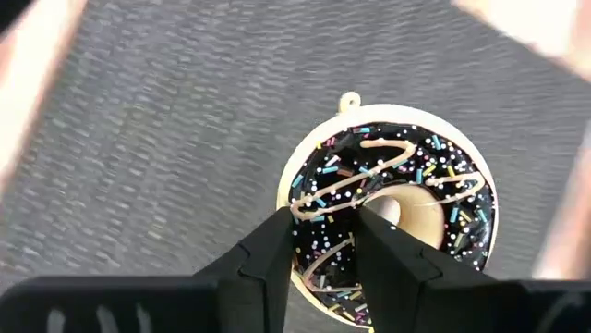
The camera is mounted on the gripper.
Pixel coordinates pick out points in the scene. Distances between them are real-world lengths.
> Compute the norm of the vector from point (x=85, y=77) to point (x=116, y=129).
1.3in
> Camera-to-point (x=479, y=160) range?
4.0in
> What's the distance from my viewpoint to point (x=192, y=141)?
7.1in
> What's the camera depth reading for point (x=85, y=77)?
6.6in
